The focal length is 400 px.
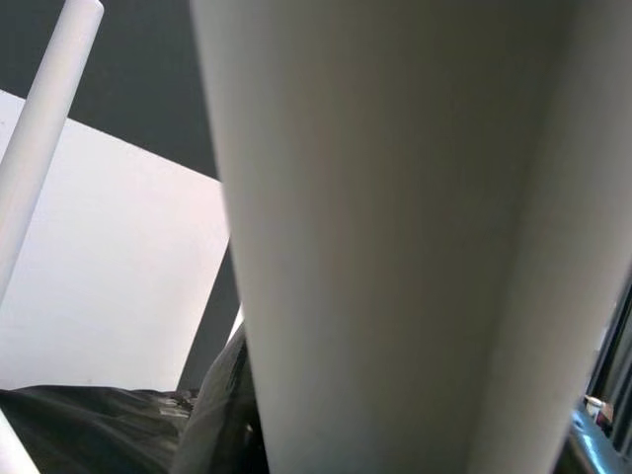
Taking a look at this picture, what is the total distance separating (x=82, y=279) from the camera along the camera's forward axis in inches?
21.67

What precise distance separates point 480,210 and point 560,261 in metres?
0.013

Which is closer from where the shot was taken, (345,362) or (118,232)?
(345,362)

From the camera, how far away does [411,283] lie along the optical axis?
4.7 centimetres

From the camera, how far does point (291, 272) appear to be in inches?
2.08

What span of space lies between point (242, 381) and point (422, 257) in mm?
41

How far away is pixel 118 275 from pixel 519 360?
62.8cm

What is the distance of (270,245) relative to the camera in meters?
0.054

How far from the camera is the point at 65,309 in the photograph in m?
0.544

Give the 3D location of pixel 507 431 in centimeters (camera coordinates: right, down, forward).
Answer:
(2.6, 2.7, 5.6)

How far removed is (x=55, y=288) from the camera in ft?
1.731

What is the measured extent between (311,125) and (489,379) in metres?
0.039

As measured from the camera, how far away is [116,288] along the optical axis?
58.9 cm

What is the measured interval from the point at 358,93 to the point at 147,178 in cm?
59.9

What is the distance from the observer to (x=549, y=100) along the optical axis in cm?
3.9

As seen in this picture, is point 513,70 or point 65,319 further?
point 65,319

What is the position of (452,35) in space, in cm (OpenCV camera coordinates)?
(1.2, -2.0, 3.8)

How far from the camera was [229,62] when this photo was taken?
0.050 metres

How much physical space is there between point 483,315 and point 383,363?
0.54 inches

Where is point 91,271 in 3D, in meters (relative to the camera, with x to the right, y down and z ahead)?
(-0.323, 0.043, 0.557)
